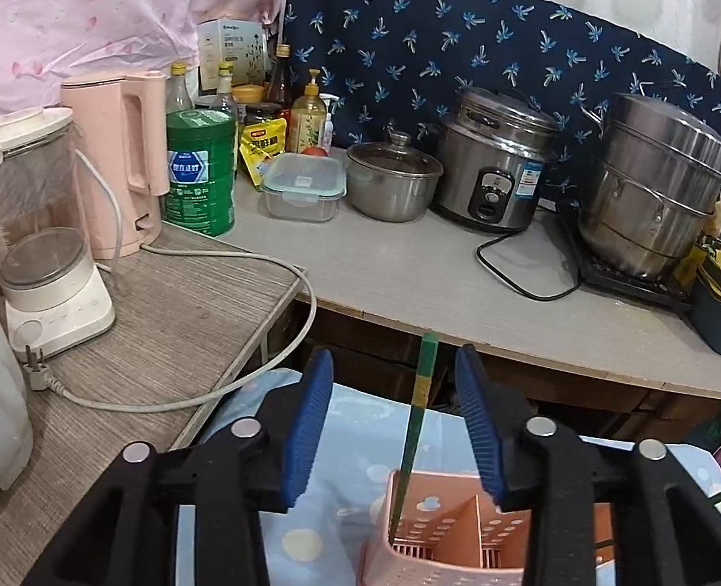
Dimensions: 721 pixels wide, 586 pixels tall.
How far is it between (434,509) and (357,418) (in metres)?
0.18

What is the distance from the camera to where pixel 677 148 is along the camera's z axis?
0.44 metres

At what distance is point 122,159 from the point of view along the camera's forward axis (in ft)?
1.28

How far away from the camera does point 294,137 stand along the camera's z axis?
0.81m

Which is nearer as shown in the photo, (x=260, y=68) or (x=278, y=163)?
(x=278, y=163)

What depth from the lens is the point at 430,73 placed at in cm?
83.9

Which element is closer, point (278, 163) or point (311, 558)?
point (311, 558)

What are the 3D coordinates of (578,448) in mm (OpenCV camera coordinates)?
(45, 35, 67)

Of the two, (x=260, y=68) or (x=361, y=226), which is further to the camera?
(x=260, y=68)

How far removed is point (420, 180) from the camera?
68.0cm

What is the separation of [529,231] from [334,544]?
0.74 meters

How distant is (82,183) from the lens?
346mm

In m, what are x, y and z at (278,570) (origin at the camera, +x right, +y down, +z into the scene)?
(-0.076, 0.242, 0.262)

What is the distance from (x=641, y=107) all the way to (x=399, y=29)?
612mm

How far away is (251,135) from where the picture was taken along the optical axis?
2.412ft

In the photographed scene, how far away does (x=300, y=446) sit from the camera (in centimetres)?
8.3

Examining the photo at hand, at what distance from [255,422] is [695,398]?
2.966 ft

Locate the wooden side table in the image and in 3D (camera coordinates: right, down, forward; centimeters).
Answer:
(186,299), at (-20.8, 1.2, 42.7)
